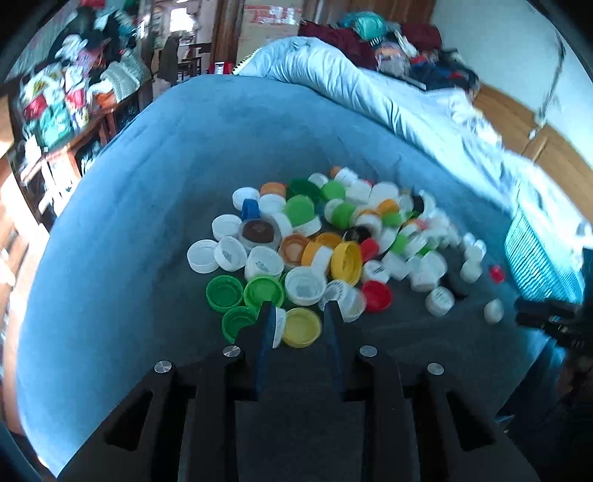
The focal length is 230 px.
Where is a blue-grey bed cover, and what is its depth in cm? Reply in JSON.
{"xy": [130, 223], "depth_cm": 20.6}
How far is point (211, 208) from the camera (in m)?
0.245
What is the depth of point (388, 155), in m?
0.484
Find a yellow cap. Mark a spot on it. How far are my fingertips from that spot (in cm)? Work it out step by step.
Where the fingertips would meet: pixel (296, 310), depth ≈ 13.1 cm
Yellow cap: pixel (301, 327), depth ≈ 16.5 cm
Ahead = object depth - fingertip depth = 16.5 - 13.1 = 3.4 cm
Right of the fingertips ≈ 0.3 cm
Down from the fingertips ≈ 2.2 cm
Straight-line distance = √(ahead² + right² + down²) = √(3.4² + 0.3² + 2.2²) = 4.1 cm
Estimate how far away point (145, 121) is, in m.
0.382
